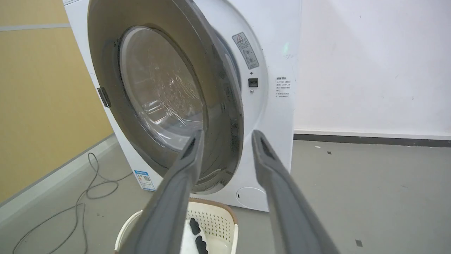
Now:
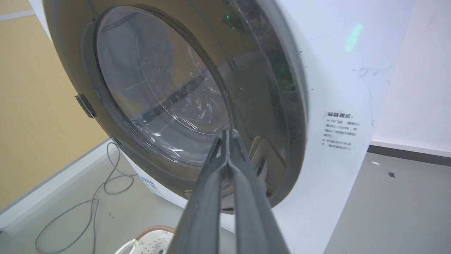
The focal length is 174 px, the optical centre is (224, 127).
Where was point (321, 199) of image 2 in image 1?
[281, 137]
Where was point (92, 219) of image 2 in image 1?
[79, 222]
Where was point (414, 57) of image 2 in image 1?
[329, 70]
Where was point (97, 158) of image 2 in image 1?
[73, 171]
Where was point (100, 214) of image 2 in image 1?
[87, 216]
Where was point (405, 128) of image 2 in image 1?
[332, 118]
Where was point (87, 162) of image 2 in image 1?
[62, 175]
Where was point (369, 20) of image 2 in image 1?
[286, 35]
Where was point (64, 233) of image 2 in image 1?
[47, 238]
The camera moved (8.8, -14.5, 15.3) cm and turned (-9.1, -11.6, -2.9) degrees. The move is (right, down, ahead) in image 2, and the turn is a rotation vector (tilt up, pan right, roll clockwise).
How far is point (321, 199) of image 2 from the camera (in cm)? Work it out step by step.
Match in image 1: (281, 137)
Lens distortion: small
Corrected for the turn = (281, 137) rotated by (9.1, 11.6, 2.9) degrees = (324, 113)
Shift in y = 113 − 199 = -86 px
Pixels from centre = 113 − 127 = -14 px
Depth = (focal length × move down − pixels from centre × move ahead) / shift = (174 × (-14.5) − (-14) × 15.3) / (-86) = (-2523 − (-214.2)) / (-86) = -2308.8 / (-86) = 26.8 cm
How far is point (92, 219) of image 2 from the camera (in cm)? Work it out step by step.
Match in image 1: (79, 222)
Lens distortion: too large to triangulate
Estimated depth ≈ 70.7 cm
